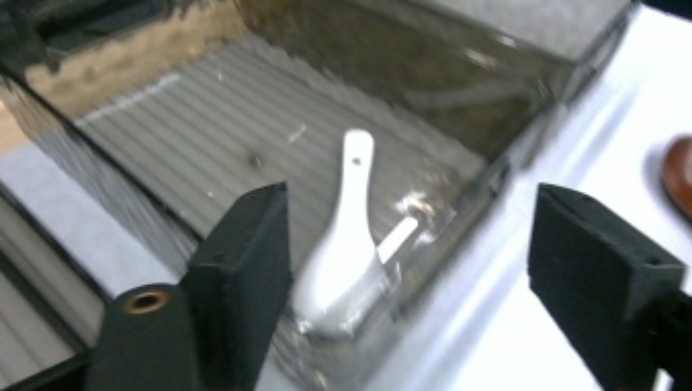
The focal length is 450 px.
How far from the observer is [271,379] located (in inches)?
7.40

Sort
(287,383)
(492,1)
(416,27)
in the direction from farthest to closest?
1. (492,1)
2. (416,27)
3. (287,383)

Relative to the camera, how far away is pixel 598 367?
0.07 meters

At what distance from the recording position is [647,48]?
0.36 meters

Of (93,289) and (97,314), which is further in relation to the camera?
(97,314)

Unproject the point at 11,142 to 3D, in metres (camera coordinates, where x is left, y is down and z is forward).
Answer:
(0.196, -0.031, 0.272)

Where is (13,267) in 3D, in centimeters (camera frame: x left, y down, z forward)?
(15.2, 3.3, 21.3)

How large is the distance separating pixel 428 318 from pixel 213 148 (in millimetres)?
160

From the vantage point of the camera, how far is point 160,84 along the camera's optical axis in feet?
1.02

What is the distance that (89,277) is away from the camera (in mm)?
132

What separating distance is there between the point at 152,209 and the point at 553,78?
190mm

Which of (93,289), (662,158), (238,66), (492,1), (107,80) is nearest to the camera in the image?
(93,289)

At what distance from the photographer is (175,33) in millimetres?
324

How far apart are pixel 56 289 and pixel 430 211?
185 millimetres

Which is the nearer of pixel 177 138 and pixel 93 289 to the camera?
pixel 93 289

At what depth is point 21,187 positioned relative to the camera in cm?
25.1

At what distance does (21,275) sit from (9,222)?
0.04 metres

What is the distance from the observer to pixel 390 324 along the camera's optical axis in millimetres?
166

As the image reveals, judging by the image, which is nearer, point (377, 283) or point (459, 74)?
point (377, 283)

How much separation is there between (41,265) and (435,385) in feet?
0.62

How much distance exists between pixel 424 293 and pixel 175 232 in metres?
0.10

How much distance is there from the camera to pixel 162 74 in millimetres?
319

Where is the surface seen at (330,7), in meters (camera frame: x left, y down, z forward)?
(0.009, -0.110, 0.260)
